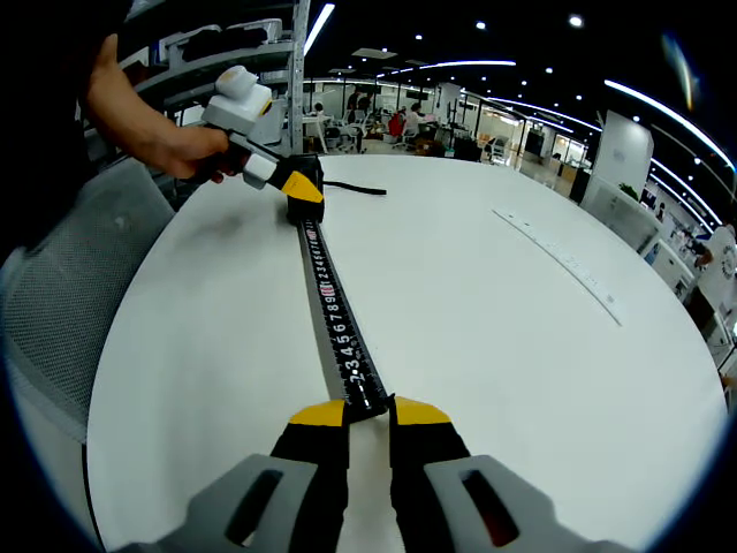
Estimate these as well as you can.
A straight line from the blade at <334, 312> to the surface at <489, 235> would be 0.257 meters long.
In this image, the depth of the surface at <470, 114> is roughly 4.648 meters.
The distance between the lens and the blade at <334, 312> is 0.176 meters.
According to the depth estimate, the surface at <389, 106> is 4.983 meters from the camera.
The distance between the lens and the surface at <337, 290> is 0.197 meters.
